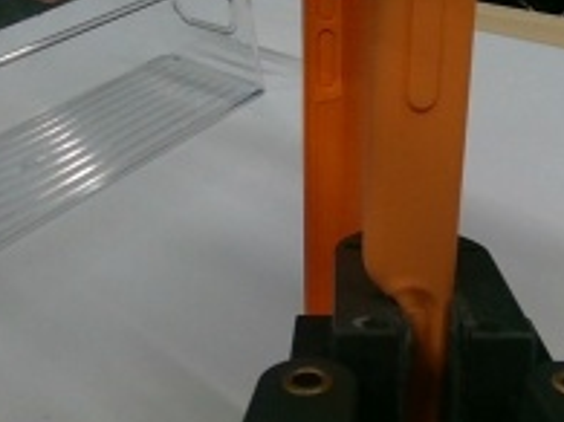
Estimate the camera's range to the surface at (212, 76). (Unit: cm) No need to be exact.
The depth is 38 centimetres.
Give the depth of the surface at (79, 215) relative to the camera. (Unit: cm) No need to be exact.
The surface at (79, 215) sits about 30 centimetres away.
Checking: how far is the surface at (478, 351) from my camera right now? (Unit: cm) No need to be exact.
The depth is 7 centimetres.
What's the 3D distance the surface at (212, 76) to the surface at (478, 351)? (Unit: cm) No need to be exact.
Just about 33 centimetres.
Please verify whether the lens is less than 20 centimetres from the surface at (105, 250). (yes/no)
no
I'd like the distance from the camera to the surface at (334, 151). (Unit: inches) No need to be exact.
Depth: 5 inches.
